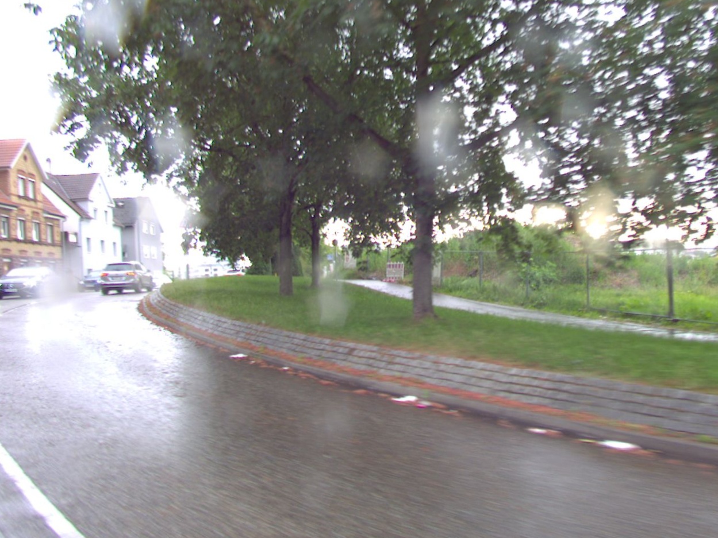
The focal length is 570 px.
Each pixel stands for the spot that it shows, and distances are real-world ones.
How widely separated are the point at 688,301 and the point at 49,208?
44723mm

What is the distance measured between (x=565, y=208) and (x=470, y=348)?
2348mm

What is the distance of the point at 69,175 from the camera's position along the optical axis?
5405 centimetres

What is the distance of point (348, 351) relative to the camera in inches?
332

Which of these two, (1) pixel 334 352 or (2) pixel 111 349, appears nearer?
(1) pixel 334 352

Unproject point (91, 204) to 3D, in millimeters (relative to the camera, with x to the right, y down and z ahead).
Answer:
(-23698, -5566, 52199)

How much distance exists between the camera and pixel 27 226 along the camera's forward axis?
138ft

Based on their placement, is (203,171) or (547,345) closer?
(547,345)

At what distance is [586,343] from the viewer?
728 cm

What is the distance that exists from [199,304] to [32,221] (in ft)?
111

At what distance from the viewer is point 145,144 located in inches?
651

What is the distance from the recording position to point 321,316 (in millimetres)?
11580

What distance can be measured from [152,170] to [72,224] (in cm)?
3651

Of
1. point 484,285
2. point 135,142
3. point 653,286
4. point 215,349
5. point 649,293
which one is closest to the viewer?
point 215,349

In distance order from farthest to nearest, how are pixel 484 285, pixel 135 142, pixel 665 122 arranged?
1. pixel 484 285
2. pixel 135 142
3. pixel 665 122

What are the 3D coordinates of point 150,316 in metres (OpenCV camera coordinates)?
(-5.86, 1.32, 16.50)

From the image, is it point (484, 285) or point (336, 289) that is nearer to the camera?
point (484, 285)

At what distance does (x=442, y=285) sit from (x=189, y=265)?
1440 cm

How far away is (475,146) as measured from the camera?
10.2m

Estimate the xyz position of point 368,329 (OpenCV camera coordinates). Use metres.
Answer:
(0.17, 0.94, 9.21)

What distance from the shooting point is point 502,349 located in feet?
23.2

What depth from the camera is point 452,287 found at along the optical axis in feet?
88.0

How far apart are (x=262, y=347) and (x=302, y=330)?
755 mm
